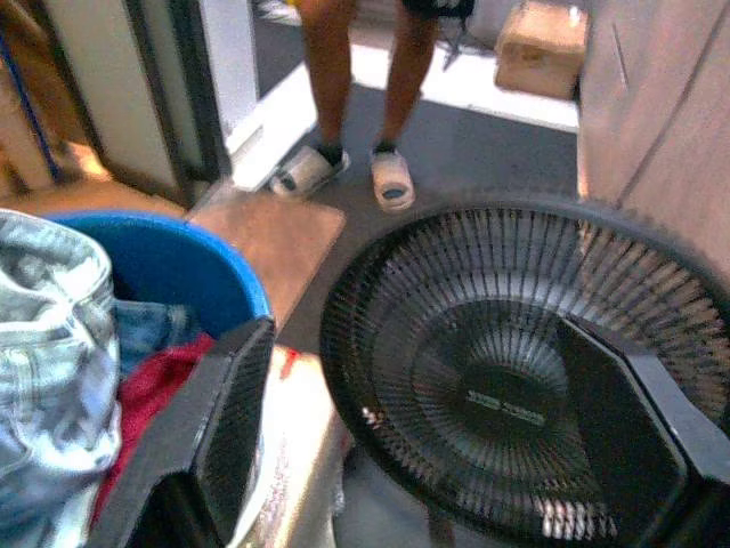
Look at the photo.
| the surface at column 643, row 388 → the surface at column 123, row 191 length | 1258 mm |
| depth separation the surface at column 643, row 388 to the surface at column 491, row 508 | 353 mm |
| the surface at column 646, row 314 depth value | 310 mm |
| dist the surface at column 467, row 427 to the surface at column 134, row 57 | 914 mm |
